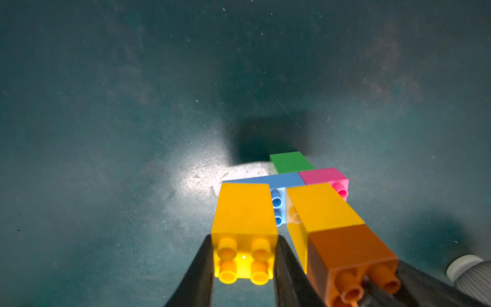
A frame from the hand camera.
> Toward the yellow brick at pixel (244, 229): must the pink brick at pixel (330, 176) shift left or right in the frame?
left
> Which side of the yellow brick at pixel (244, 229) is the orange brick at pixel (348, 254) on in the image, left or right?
right
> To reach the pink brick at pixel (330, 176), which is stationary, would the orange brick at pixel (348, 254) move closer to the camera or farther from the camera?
farther
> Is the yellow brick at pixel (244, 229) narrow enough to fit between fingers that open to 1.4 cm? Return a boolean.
false
